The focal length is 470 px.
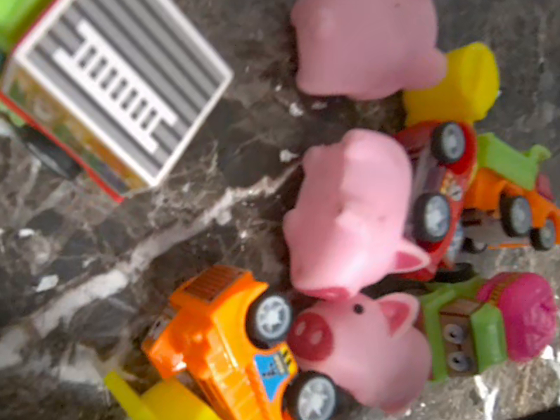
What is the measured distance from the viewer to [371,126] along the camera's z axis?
169 mm

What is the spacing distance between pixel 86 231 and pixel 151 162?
0.130 feet

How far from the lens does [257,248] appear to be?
5.46 inches

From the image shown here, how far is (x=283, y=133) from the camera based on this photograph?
145mm

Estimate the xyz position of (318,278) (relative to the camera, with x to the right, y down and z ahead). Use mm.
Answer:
(9, 17, 123)

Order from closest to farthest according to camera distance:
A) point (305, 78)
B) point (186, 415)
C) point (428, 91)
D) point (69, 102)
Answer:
point (69, 102), point (186, 415), point (305, 78), point (428, 91)

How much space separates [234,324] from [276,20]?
0.281ft

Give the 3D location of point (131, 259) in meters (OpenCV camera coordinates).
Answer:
(-0.038, 0.012, 0.115)

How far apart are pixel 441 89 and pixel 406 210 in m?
0.045

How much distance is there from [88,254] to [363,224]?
6.8 centimetres

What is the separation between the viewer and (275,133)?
5.65 inches

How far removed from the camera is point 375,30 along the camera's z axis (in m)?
0.134

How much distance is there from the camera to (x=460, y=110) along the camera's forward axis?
0.159 m

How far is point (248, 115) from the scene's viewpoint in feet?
0.453

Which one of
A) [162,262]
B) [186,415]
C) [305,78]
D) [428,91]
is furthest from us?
[428,91]

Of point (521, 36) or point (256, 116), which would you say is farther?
point (521, 36)

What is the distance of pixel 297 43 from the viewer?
14.9 cm

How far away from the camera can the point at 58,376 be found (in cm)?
10.3

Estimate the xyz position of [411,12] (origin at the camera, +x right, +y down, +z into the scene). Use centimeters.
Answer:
(3.4, -4.8, 14.0)

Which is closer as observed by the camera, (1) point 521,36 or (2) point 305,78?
(2) point 305,78

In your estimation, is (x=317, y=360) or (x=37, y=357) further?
(x=317, y=360)

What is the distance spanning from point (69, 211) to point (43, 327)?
26mm

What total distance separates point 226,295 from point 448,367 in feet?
0.310
